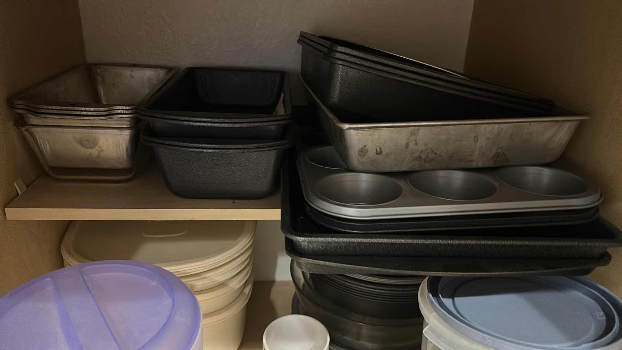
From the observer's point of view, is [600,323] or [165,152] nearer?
[600,323]

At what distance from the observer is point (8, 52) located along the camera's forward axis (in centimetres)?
68

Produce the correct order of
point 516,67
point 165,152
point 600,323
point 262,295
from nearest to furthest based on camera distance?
1. point 600,323
2. point 165,152
3. point 516,67
4. point 262,295

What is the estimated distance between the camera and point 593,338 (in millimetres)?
542

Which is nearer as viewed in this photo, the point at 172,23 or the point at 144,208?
the point at 144,208

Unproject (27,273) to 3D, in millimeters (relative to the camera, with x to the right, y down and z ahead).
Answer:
(-479, 166, 729)

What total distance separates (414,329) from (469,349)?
0.75 ft

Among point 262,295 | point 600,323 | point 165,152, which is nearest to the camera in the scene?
point 600,323

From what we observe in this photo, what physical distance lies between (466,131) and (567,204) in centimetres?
18

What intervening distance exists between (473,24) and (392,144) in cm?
54

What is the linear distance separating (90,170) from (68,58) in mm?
271

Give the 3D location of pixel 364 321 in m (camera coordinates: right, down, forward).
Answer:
(0.09, 0.26, 0.75)

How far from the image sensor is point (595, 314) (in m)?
0.58

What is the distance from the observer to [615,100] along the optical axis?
648mm

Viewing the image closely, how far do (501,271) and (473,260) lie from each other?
4 centimetres

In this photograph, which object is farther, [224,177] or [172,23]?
[172,23]

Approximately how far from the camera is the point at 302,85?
3.31ft

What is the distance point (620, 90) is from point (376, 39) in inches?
20.5

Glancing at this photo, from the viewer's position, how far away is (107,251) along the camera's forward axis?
30.8 inches

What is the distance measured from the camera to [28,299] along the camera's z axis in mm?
494

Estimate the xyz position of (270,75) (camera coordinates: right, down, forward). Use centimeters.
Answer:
(-9, -22, 97)

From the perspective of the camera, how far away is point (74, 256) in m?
0.75

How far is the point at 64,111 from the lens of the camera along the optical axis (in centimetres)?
69
